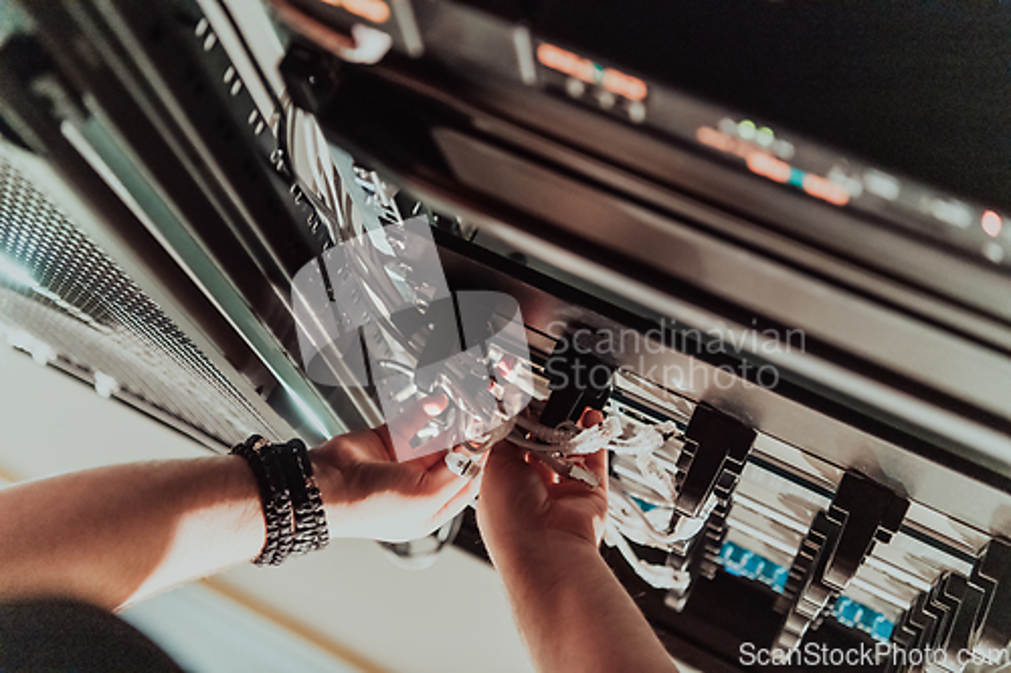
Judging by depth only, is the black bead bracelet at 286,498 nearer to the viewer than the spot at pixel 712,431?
No
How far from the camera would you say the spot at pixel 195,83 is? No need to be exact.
About 32 centimeters
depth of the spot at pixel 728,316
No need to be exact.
About 29 centimeters
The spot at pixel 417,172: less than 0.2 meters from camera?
No
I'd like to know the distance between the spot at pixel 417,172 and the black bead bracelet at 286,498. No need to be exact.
About 20 centimeters
